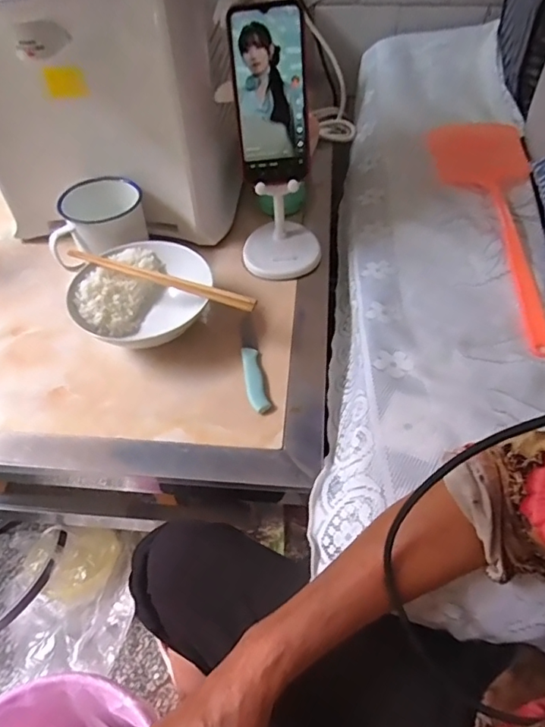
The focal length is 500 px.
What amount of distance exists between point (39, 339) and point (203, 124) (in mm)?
313

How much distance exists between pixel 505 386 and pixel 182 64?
0.453 metres

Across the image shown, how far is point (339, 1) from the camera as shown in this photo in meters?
0.919

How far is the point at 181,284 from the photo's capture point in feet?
1.757

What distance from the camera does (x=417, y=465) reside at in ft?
1.382

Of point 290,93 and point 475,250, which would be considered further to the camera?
point 475,250

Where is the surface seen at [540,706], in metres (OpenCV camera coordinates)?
(0.191, 0.245, 0.348)

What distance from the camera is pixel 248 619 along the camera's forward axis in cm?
39.4

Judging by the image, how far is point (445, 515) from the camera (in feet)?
1.133

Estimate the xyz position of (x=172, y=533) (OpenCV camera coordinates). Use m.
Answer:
(-0.095, 0.162, 0.464)

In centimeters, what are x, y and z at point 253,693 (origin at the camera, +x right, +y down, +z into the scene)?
(-1.2, 21.2, 30.9)

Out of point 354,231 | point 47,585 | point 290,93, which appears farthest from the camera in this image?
point 47,585

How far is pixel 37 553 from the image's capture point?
0.822 metres

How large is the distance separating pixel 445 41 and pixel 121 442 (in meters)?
0.874

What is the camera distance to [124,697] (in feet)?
1.781

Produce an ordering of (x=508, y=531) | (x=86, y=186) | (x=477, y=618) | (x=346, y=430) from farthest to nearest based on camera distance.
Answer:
(x=86, y=186) > (x=346, y=430) > (x=477, y=618) > (x=508, y=531)

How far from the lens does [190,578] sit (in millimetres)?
437

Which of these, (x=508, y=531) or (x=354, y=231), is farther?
(x=354, y=231)

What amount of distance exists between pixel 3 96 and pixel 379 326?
1.559ft

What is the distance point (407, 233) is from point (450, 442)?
328mm

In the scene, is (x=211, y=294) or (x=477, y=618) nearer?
(x=477, y=618)

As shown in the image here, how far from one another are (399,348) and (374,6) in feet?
2.371

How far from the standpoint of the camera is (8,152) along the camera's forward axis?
23.75 inches
